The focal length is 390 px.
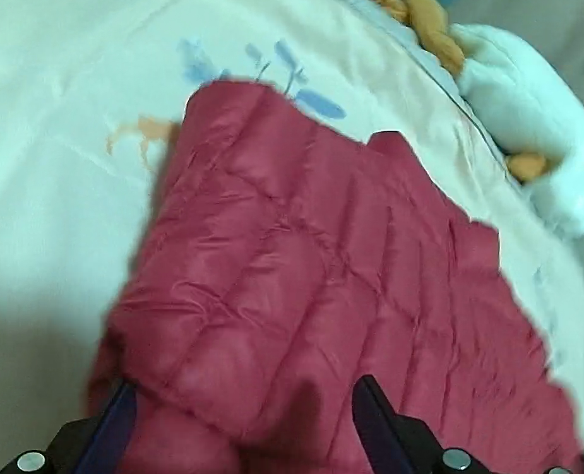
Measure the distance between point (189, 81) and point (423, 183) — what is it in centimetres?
21.1

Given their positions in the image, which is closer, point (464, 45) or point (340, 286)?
point (340, 286)

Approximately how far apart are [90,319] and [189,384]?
0.178 feet

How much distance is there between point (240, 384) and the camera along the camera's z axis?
13.7 centimetres

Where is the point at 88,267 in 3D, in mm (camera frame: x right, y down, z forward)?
(-89, 12, 154)

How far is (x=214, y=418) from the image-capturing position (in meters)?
0.127

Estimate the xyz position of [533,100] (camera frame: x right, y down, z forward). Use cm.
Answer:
(44.7, -26.0, 58.4)

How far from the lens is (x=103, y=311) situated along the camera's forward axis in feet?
0.488

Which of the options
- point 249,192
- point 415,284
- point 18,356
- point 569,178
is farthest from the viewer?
point 569,178

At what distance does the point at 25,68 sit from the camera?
18.3 cm

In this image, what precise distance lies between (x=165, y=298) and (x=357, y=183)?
0.492 feet

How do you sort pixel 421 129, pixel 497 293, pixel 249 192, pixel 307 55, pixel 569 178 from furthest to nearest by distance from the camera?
1. pixel 569 178
2. pixel 421 129
3. pixel 307 55
4. pixel 497 293
5. pixel 249 192

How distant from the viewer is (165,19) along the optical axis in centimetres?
30.2

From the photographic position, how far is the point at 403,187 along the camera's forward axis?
0.304 meters

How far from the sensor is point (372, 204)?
0.786ft

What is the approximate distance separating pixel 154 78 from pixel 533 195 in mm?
674

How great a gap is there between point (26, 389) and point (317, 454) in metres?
0.119

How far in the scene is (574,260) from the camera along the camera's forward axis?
0.687m

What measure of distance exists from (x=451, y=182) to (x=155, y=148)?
41.1 cm

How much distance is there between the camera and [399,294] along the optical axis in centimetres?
21.1

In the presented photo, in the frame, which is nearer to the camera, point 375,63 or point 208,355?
point 208,355

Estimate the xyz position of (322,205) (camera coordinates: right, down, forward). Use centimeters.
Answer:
(1.5, -1.6, 19.6)

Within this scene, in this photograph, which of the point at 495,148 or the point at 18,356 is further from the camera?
the point at 495,148
